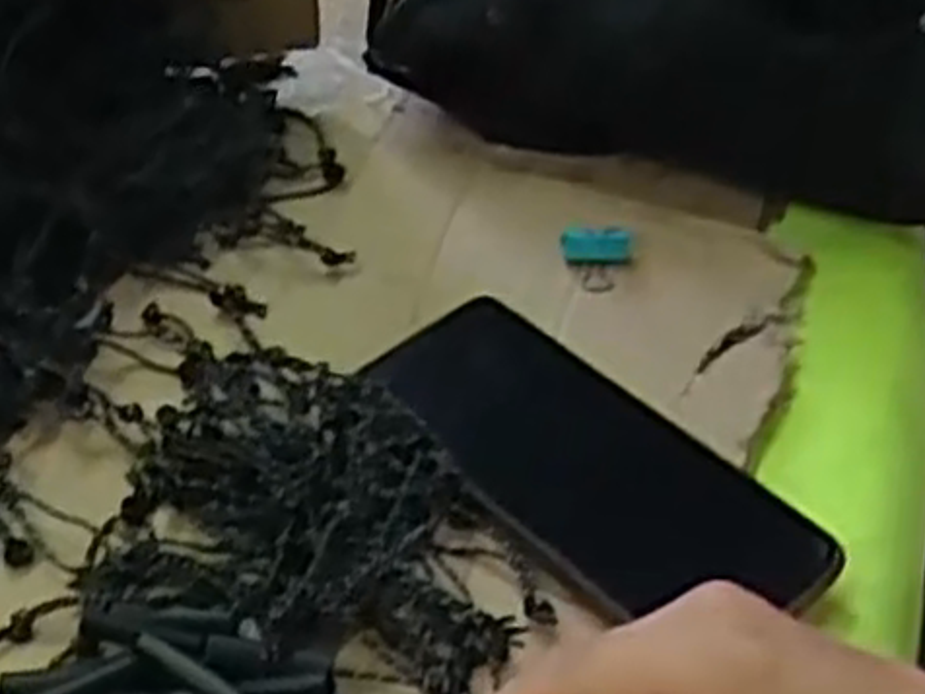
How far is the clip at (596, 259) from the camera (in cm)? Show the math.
Endpoints: (559, 247), (634, 247)
Real size ≈ 3.0 cm
Size in pixels = 634 - 559 = 75 px
Focal length ≈ 1340 px
Depth = focal length * real size / size in pixels = 1340 * 3.0 / 75 = 53.6 cm
